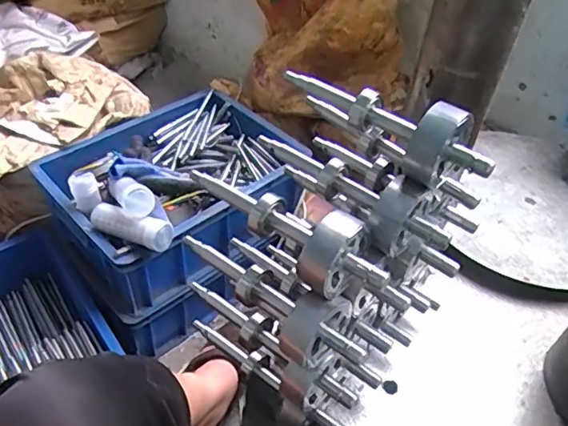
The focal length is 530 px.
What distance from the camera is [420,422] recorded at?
0.447 metres

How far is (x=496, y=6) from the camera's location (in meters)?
0.354

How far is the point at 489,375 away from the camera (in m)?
0.488

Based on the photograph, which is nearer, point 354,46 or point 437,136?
point 437,136

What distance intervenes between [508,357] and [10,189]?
0.896 meters

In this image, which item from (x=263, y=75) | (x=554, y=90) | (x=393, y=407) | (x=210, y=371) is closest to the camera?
(x=393, y=407)

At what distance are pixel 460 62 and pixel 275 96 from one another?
30.04 inches

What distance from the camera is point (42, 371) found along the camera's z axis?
15.24 inches

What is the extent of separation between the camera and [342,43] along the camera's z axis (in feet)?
3.413

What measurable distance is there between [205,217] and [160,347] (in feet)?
0.958

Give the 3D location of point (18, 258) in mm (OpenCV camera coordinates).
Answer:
(-480, 82, 955)

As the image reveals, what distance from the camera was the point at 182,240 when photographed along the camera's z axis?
2.678 feet

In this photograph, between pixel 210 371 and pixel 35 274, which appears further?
pixel 35 274

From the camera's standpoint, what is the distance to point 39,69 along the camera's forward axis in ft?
3.610

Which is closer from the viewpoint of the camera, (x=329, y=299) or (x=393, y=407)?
(x=329, y=299)

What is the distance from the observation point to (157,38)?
1714 millimetres

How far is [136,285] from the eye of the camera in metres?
0.842

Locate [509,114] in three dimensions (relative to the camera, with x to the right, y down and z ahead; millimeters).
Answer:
(438, -190, 1025)

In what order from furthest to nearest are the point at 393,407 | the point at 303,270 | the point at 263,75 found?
the point at 263,75 → the point at 393,407 → the point at 303,270

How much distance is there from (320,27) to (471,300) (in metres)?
0.651

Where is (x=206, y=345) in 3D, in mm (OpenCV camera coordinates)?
(-144, 245, 976)

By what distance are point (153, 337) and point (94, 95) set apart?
48.5 cm

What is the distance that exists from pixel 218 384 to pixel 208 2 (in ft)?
3.589
